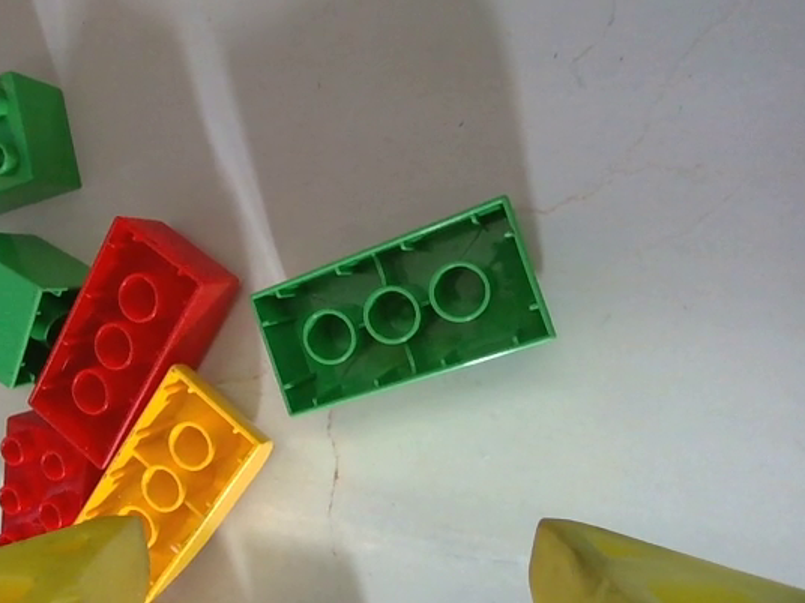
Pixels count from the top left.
Moving the green brick at 2,290 horizontally to reach the yellow brick at 192,455: right or left?
=> right
which way vertically in the image should the gripper go to back away from the green lego at 440,299, down or up?
=> down
To bring the yellow brick at 192,455 to the green lego at 440,299, is the motion to the right or to the left in the image?
=> right
Where is the green brick at 2,290 vertically in the frame compared to the yellow brick at 192,455, up or down?
=> up
Will the fingertips stop short of the green lego at 440,299 if the gripper is pushed forward 0.04 m?
=> yes
